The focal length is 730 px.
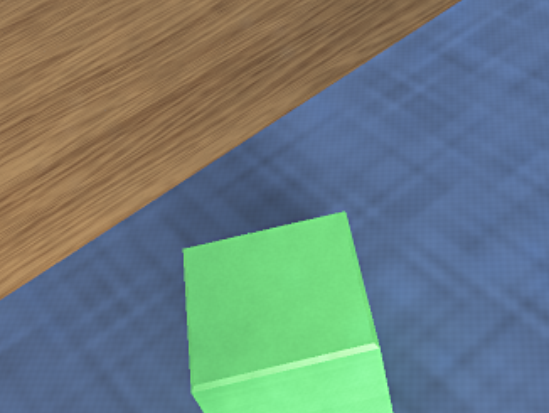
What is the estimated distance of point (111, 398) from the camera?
0.588ft

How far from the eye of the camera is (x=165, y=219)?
0.22 m

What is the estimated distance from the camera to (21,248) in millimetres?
1157

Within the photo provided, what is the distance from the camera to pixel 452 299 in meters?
0.18

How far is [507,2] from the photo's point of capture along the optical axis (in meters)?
0.25

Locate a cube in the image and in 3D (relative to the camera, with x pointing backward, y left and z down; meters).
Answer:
(283,341), at (-0.137, -0.002, 0.025)

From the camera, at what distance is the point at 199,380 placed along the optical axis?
5.32 inches
